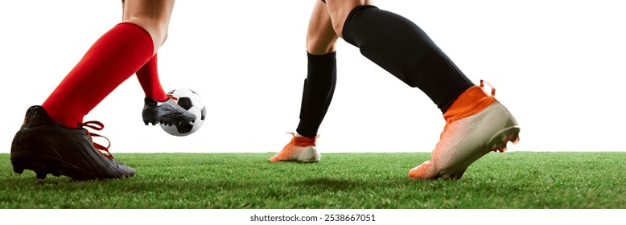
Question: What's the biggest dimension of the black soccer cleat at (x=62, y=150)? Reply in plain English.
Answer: Lengthwise, the black soccer cleat at (x=62, y=150) comes in at around 0.31 meters.

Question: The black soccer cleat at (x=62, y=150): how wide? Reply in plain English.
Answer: The black soccer cleat at (x=62, y=150) has a width of 0.12 meters.

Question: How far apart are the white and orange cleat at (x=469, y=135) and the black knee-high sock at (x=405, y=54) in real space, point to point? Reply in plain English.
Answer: The straight-line distance between the white and orange cleat at (x=469, y=135) and the black knee-high sock at (x=405, y=54) is 0.25 meters.

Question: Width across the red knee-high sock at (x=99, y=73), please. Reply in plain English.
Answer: In reality, the red knee-high sock at (x=99, y=73) is 0.11 meters wide.

